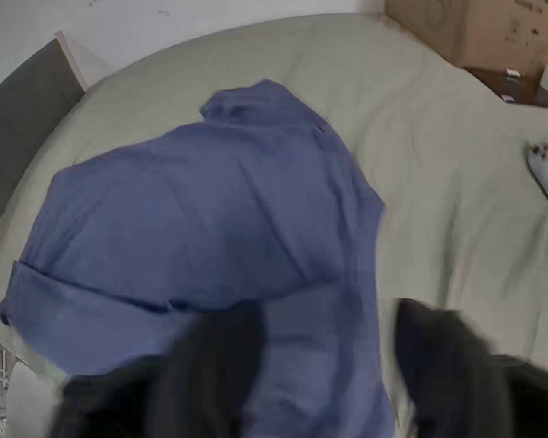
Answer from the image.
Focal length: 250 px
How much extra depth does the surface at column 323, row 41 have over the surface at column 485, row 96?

21.9 cm

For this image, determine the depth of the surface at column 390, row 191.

24.3 cm

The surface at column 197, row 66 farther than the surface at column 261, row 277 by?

35.9 cm

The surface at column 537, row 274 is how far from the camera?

14.5 cm

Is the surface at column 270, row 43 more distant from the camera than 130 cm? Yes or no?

No

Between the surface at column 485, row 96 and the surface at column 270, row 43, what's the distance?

56.3 cm

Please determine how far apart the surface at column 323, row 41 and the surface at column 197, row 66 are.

35.0 cm

